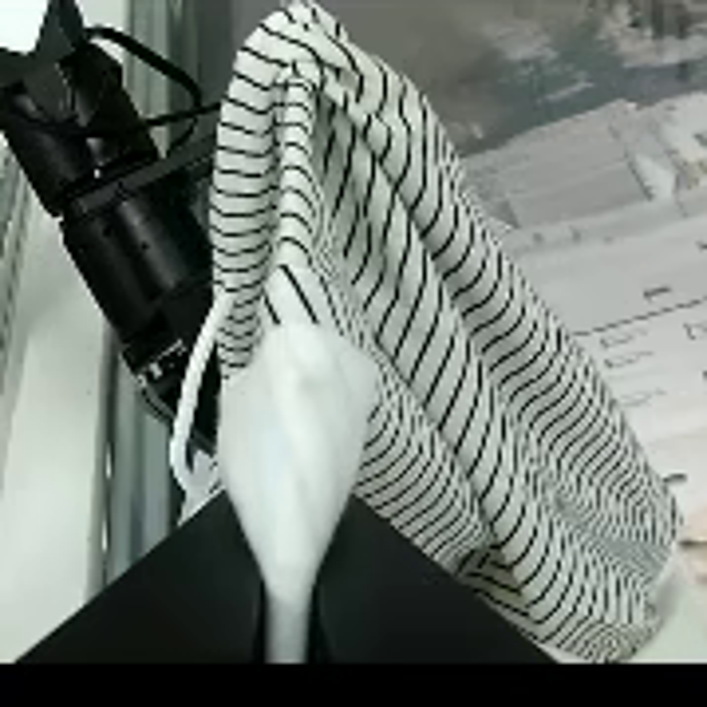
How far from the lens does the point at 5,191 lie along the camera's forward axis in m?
0.774

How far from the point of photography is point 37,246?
0.728m

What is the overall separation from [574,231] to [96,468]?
321 mm

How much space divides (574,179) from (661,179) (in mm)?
50

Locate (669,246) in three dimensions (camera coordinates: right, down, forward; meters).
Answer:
(0.174, -0.059, 0.520)

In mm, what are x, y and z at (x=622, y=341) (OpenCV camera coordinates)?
(139, -6, 484)

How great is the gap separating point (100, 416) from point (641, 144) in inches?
15.03

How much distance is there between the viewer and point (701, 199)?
53.7 centimetres

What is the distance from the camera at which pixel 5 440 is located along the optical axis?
58.4 centimetres

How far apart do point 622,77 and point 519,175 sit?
0.110 meters

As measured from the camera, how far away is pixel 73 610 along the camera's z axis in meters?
0.481

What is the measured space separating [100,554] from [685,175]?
0.405 metres

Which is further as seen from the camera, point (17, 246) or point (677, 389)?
point (17, 246)

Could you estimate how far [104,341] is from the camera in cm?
62.3

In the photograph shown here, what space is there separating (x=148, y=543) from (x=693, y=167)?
0.385 m

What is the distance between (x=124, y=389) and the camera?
585 mm

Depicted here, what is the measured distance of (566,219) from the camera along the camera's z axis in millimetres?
558

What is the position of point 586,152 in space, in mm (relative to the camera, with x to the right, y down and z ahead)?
(147, -128, 593)

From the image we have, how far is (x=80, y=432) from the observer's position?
56.9 centimetres

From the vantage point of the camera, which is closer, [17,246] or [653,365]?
[653,365]

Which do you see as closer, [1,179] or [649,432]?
[649,432]
